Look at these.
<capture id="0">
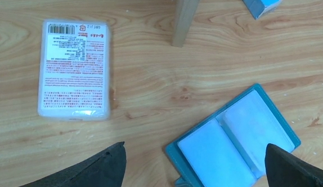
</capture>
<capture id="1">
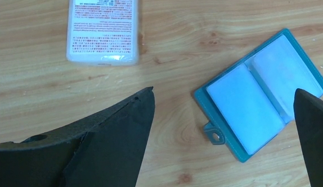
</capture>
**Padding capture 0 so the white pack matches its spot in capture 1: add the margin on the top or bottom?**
bottom

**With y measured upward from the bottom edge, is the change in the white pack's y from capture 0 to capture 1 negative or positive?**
positive

